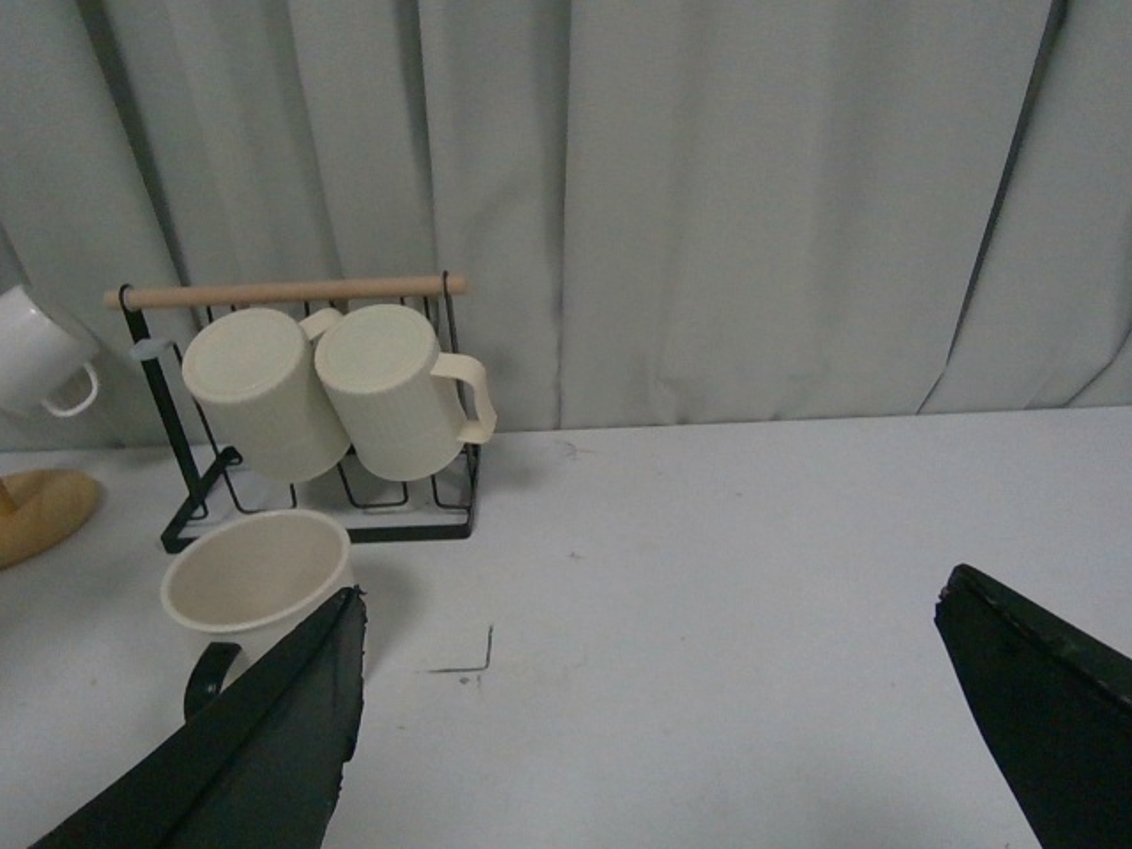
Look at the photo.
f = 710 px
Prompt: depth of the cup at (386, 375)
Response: I'd say 16.3 in.

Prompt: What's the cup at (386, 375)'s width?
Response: That'd be about 3.5 in.

